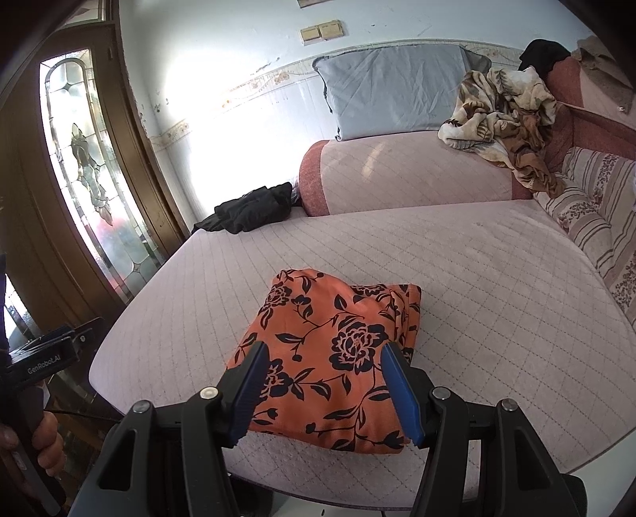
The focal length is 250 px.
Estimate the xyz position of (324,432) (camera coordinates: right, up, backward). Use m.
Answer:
(0.002, -0.138, -0.191)

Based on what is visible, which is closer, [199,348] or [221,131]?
[199,348]

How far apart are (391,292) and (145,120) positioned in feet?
4.84

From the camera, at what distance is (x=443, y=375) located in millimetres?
248

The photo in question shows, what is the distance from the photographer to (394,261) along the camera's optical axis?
17.87 inches

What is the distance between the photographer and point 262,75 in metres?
0.73

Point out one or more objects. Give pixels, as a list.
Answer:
- striped cushion [596,214]

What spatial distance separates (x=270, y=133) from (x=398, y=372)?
1078 millimetres

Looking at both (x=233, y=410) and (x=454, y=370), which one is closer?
(x=233, y=410)

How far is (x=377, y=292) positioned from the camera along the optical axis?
12.20 inches

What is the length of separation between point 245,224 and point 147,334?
442 millimetres

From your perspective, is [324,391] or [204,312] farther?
[204,312]

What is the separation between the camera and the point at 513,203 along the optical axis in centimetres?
53.2

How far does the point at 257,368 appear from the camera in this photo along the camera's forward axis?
9.8cm

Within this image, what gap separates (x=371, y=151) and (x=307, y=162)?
221 millimetres

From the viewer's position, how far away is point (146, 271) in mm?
993

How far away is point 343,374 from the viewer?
9.36 inches

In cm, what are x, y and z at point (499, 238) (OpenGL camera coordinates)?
(38.2, 8.9, -41.7)
